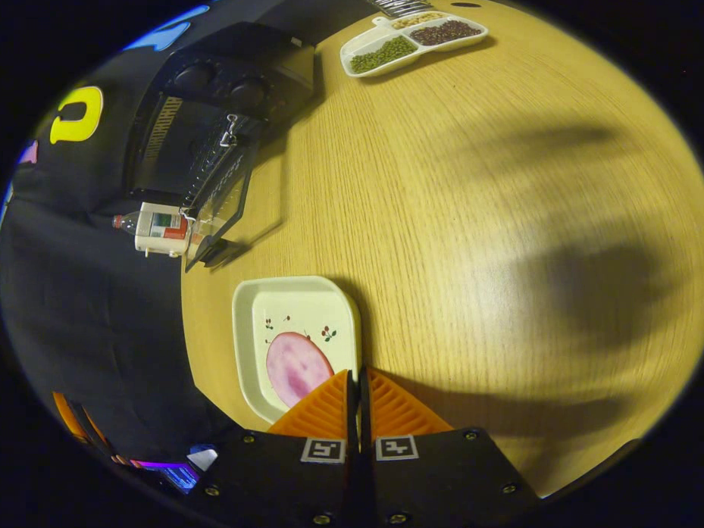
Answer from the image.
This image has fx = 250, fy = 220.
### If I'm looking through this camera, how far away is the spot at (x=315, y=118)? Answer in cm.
21.2 cm

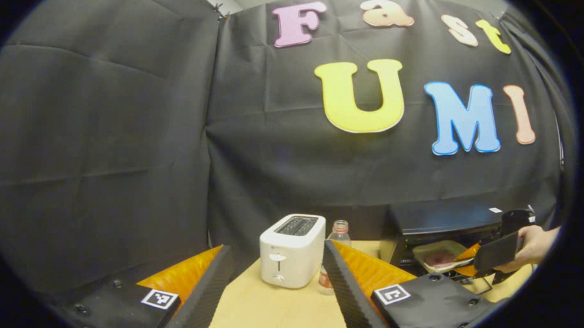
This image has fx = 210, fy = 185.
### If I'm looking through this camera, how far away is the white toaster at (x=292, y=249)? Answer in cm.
42.8 cm

